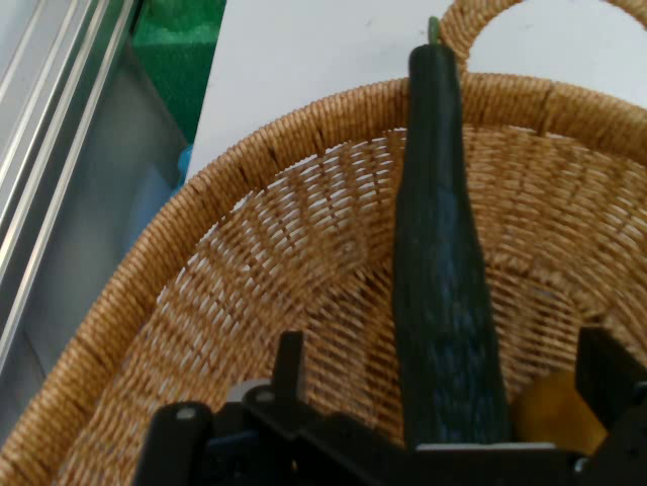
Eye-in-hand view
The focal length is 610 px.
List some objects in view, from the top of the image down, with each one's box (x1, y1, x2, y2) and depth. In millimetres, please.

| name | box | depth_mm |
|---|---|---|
| brown wicker basket | [0, 0, 647, 485] | 280 |
| dark green cucumber | [392, 45, 511, 448] | 200 |

